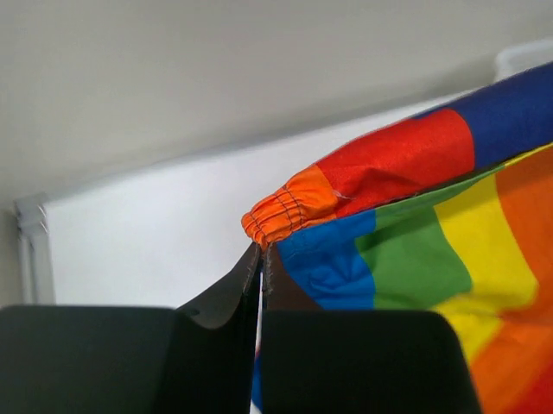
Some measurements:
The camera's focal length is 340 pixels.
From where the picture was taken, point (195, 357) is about 43 millimetres away.
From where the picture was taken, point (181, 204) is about 558 millimetres away.
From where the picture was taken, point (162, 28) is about 385 millimetres away.
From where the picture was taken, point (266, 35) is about 446 millimetres away.
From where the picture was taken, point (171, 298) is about 496 millimetres away.
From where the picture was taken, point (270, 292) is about 91 millimetres away.
